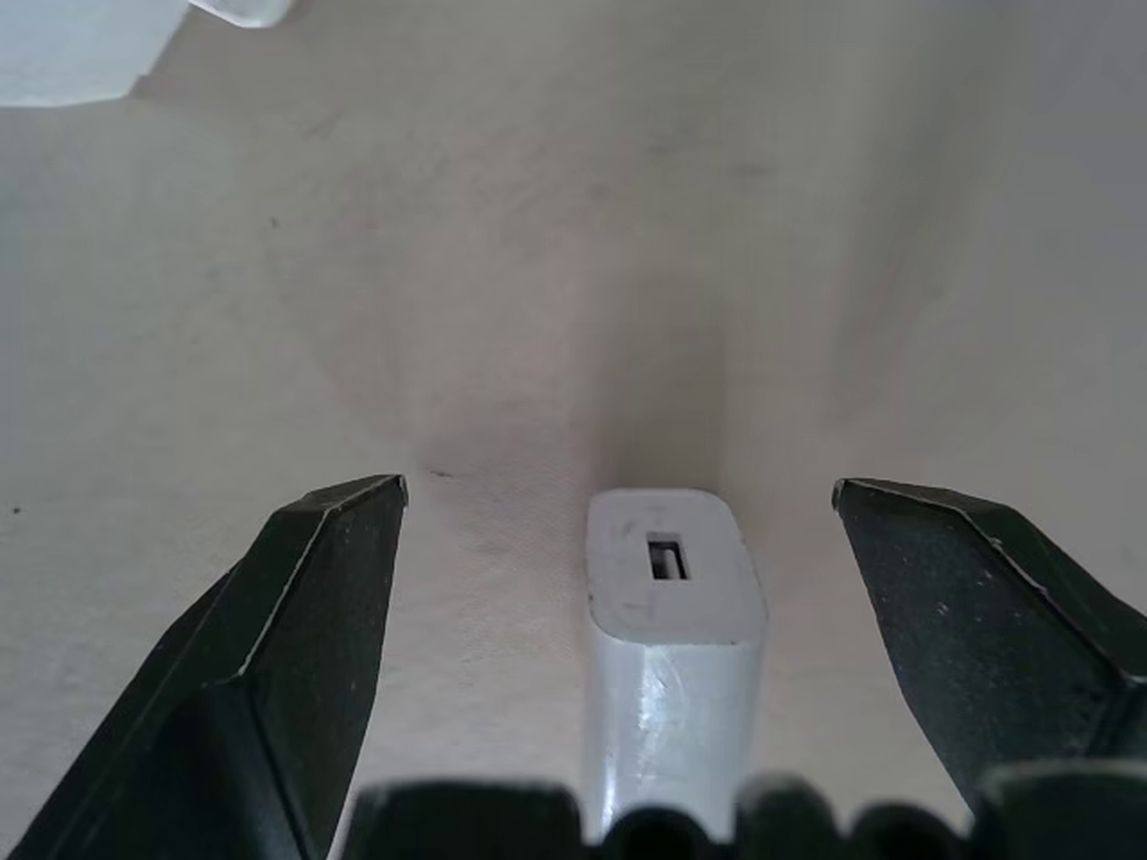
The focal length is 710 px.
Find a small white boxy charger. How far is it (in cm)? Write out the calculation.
Position in the image: (674, 590)
Opposite edges: (590, 663), (759, 665)
Size in pixels = √((759 - 590)² + (665 - 663)²) = 169 px
Actual size ≈ 2.2 cm
Distance = focal length × actual size / size in pixels = 710 × 2.2 / 169 = 9.2 cm
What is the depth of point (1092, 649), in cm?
6.0
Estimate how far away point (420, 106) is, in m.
0.099
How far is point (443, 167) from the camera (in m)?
0.102
